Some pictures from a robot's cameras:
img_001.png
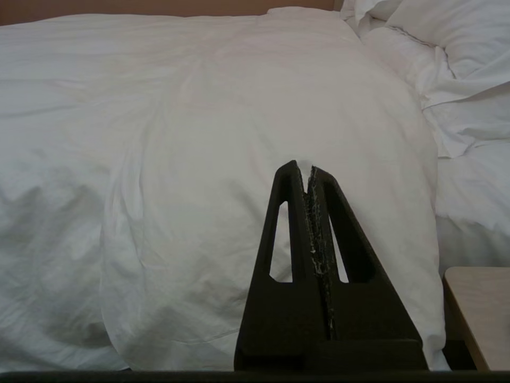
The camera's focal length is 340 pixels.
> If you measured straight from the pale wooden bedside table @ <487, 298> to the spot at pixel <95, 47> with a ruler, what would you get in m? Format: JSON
{"result_m": 1.082}
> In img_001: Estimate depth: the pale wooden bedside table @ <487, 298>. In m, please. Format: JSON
{"result_m": 0.333}
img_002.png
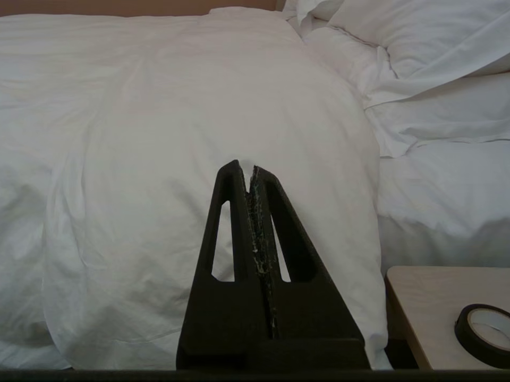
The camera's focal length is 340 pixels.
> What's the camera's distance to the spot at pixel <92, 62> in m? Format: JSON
{"result_m": 0.789}
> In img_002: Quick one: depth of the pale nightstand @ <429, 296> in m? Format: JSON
{"result_m": 0.369}
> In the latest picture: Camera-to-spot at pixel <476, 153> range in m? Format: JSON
{"result_m": 0.491}
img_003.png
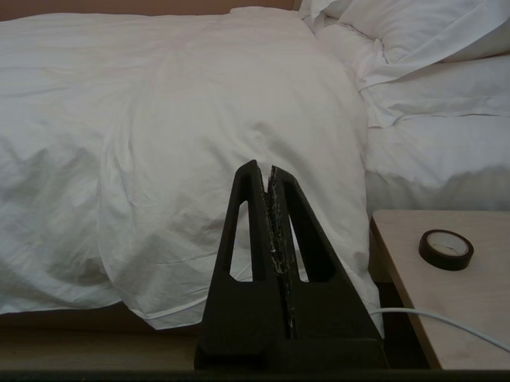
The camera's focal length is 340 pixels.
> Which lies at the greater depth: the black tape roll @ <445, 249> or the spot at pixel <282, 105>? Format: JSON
{"result": "spot at pixel <282, 105>"}
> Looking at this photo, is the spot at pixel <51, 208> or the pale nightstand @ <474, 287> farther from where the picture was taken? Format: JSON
{"result": "spot at pixel <51, 208>"}
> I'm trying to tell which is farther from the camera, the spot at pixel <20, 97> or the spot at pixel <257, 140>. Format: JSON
{"result": "spot at pixel <20, 97>"}
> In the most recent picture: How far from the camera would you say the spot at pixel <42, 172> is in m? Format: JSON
{"result_m": 0.517}
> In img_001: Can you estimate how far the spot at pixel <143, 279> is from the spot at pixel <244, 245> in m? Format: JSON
{"result_m": 0.124}
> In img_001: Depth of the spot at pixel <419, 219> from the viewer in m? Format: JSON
{"result_m": 0.341}
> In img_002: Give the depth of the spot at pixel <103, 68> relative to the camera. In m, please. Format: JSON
{"result_m": 0.699}
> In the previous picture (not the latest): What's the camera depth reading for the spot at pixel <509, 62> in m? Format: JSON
{"result_m": 0.494}
